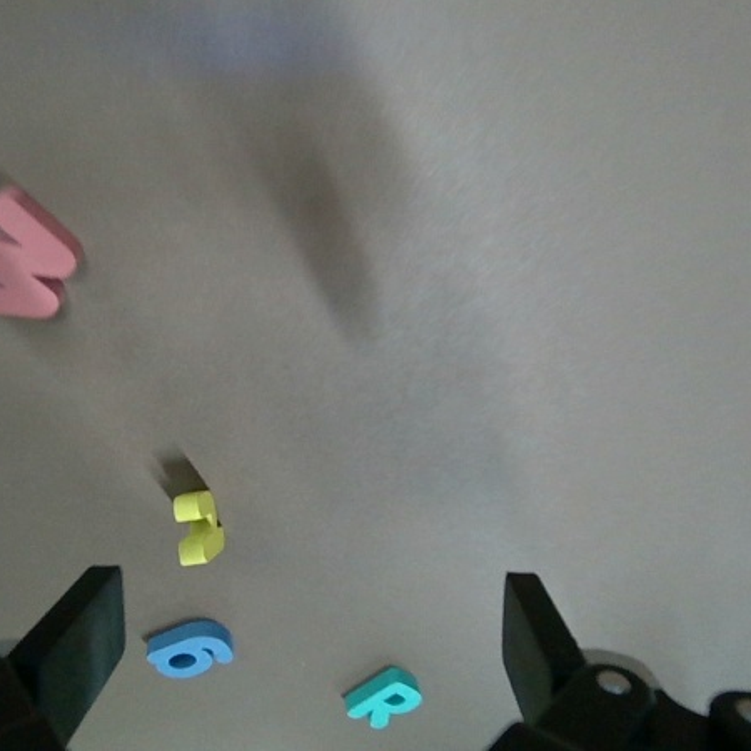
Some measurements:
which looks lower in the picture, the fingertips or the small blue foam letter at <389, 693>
The small blue foam letter at <389, 693>.

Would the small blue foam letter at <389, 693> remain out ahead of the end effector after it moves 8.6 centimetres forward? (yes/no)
Yes.

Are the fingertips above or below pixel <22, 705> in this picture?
Above.

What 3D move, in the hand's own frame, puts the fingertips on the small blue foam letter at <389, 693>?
2.6 centimetres to the right, 10.7 centimetres down and 12.9 centimetres forward.

